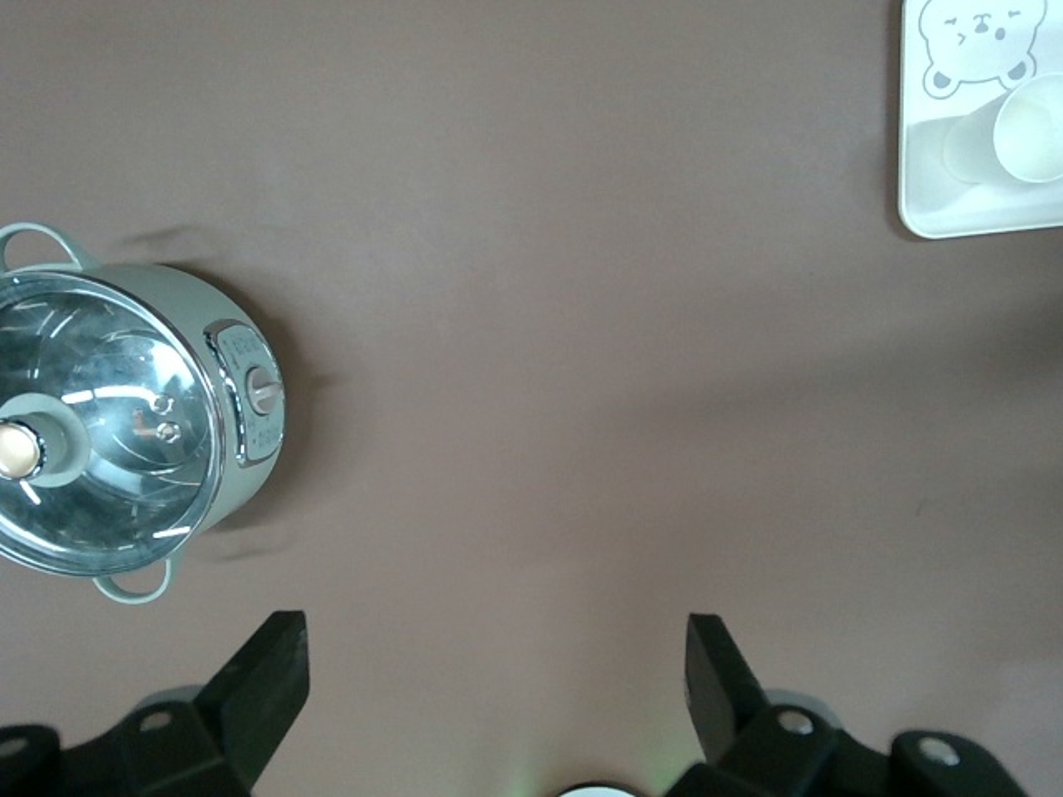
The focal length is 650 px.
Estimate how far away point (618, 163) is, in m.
0.567
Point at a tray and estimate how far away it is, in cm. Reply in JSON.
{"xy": [950, 78], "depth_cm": 54.5}
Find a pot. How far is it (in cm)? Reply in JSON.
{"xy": [142, 389], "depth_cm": 52.6}
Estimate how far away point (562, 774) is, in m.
0.700
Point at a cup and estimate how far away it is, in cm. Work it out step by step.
Position in the image: (1005, 141)
Opposite edges: (1003, 95), (1003, 181)
Size in pixels = 181 − 95 = 86 px
Real size ≈ 6.3 cm
Distance from the camera = focal length × real size ÷ size in pixels = 650 × 6.3 ÷ 86 = 47.6 cm
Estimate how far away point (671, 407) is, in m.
0.611
